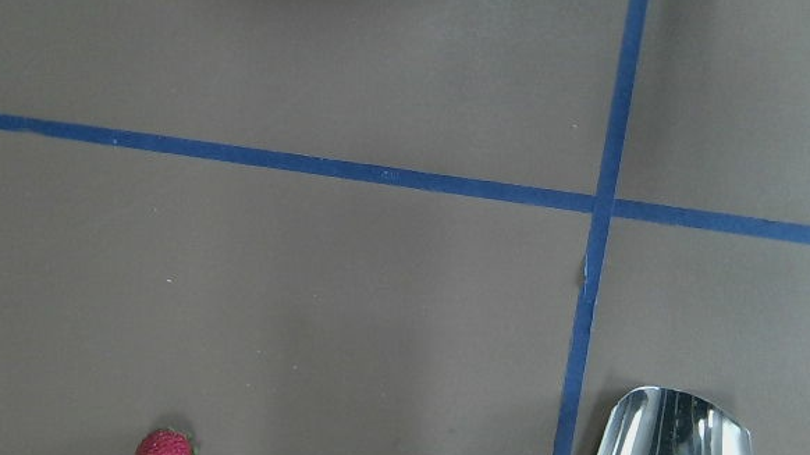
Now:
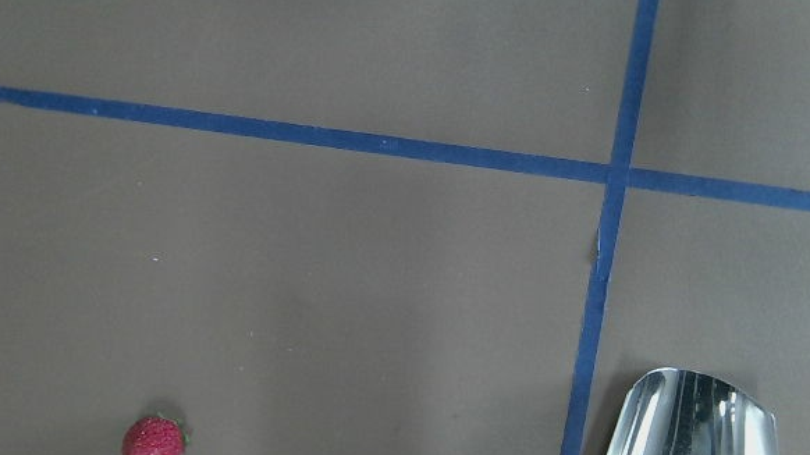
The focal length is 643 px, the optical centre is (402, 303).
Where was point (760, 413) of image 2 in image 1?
[737, 430]
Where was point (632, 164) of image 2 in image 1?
[616, 196]
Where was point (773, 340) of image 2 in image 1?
[749, 360]
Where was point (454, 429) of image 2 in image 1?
[449, 443]
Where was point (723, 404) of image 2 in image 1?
[701, 421]
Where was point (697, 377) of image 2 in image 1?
[678, 395]
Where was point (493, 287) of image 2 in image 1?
[487, 309]
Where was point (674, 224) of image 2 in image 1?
[655, 252]
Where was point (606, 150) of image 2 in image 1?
[592, 182]
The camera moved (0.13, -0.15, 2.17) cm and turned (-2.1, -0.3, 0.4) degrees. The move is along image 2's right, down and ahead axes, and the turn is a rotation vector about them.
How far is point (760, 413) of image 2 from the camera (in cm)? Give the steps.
Match in image 1: (737, 430)
Lens distortion: small
Without the rotation = (737, 430) rotated by (2.1, 0.3, -0.4) degrees = (740, 404)
Parallax in x = 740 − 760 = -20 px
Pixels from centre = 740 − 402 = 338 px
Depth = (focal length × move right − pixels from centre × move ahead) / parallax = (643 × 0.13 − 338 × 2.17) / (-20) = (83.59 − 733.46) / (-20) = -649.87 / (-20) = 32.5 cm
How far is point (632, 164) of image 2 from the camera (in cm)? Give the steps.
Match in image 1: (616, 196)
Lens distortion: small
Without the rotation = (616, 196) rotated by (2.1, 0.3, -0.4) degrees = (620, 170)
Parallax in x = 620 − 632 = -12 px
Pixels from centre = 620 − 402 = 218 px
Depth = (focal length × move right − pixels from centre × move ahead) / parallax = (643 × 0.13 − 218 × 2.17) / (-12) = (83.59 − 473.06) / (-12) = -389.47 / (-12) = 32.5 cm
